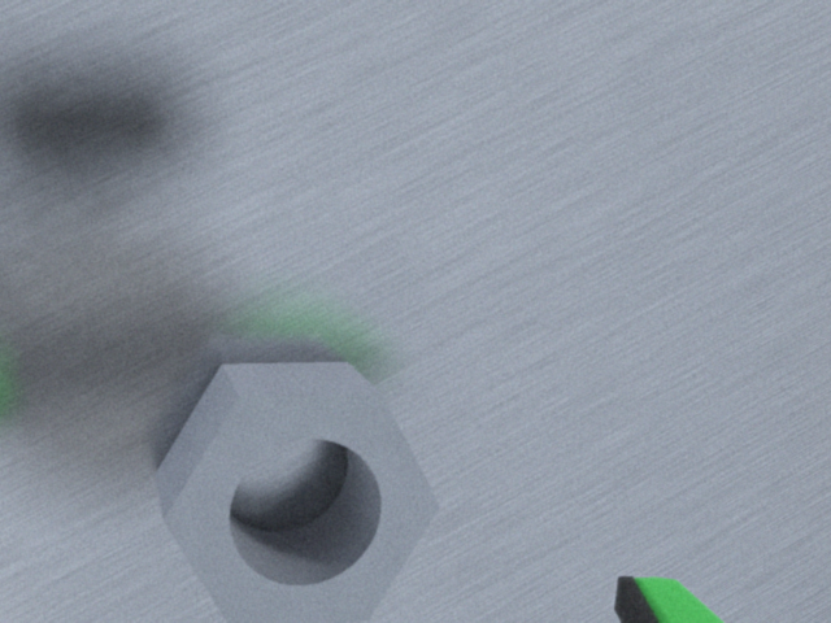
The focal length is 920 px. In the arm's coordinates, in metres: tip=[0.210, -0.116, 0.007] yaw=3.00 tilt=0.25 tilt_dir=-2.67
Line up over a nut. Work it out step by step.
Nut: pixel (323, 550)
Going straight down, the gripper lands at: (238, 464)
Offset right in the image ~ 0.011 m
Offset up in the image ~ -0.011 m
Image right, in the arm's axes = (cos(yaw), sin(yaw)) = (cos(3.00), sin(3.00)) = (-0.990, 0.141)
Image up, in the arm's axes = (-sin(yaw), cos(yaw)) = (-0.141, -0.990)
Move = offset right * image right + offset up * image up = 0.011 * (-0.990, 0.141) + (-0.011) * (-0.141, -0.990) = (-0.009, 0.012) m
Goal = tip + move = (0.210, -0.116) + (-0.009, 0.012) = (0.201, -0.104) m
Length of the move = sqrt((-0.009)**2 + 0.012**2) = 0.015 m
Lined up already (within 0.02 m)? 0.015 < 0.02, so yes
